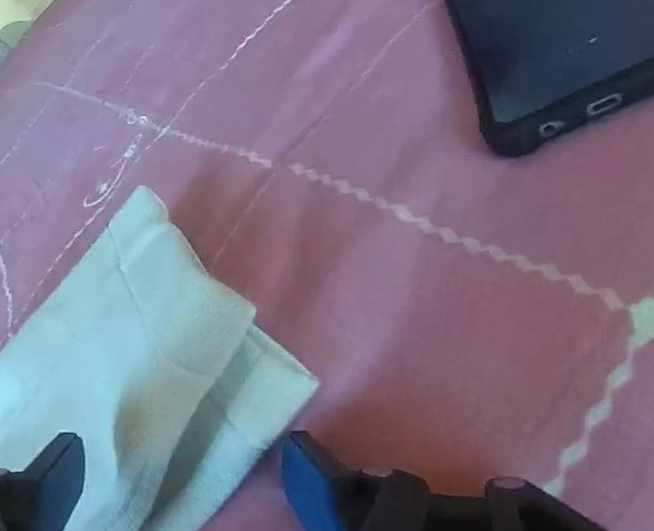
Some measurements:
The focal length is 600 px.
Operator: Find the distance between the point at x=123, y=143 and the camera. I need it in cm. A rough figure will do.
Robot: approximately 37 centimetres
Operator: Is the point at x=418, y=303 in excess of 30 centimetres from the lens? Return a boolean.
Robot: false
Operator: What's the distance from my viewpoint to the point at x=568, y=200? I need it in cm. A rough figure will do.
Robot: approximately 15 centimetres
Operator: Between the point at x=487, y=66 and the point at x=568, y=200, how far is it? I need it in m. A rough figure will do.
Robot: approximately 0.06 metres
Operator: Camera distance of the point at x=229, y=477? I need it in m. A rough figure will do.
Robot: approximately 0.15 metres
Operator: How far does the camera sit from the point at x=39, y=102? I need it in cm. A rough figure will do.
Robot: approximately 60 centimetres
